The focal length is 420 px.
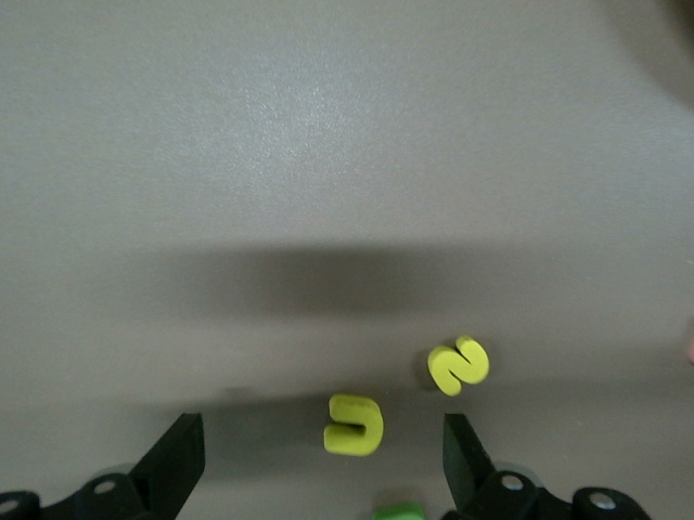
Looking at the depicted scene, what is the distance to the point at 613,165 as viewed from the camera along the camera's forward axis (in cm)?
17.7

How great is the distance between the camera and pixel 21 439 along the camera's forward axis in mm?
176

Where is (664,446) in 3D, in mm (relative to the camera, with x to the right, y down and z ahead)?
(150, 87, 200)

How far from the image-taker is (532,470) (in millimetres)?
196

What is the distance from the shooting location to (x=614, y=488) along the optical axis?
201 mm

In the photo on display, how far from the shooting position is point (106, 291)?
169mm

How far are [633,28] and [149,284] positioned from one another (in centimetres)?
22.2

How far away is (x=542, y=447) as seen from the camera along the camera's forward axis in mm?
195

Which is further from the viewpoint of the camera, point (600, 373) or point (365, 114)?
point (600, 373)

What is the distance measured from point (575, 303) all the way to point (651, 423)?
7.3 centimetres

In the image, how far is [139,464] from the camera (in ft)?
0.380

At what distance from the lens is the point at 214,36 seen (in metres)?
0.158

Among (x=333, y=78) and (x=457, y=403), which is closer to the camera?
(x=333, y=78)

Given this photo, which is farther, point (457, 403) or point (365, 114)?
point (457, 403)

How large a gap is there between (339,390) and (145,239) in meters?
0.102

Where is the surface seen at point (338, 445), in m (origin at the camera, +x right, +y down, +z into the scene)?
(-0.005, 0.078, 0.180)

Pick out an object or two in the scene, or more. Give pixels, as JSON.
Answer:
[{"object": "green letter", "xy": [396, 510]}]

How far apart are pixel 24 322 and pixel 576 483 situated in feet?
0.839
